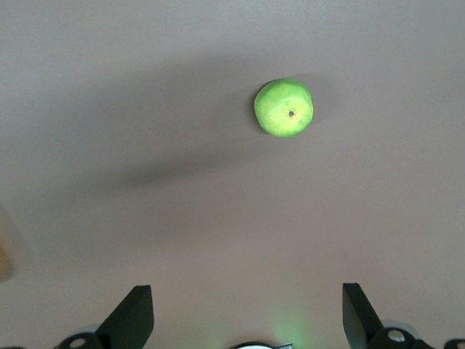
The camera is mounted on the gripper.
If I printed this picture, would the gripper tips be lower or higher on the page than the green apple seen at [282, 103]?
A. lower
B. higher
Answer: A
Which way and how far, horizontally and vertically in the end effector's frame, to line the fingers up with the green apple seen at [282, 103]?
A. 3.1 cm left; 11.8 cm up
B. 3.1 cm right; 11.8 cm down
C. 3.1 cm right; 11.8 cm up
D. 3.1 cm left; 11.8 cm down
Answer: C
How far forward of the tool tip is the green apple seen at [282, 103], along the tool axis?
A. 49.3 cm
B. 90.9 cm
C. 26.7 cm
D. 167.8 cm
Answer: C
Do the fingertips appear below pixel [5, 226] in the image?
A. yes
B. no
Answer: A
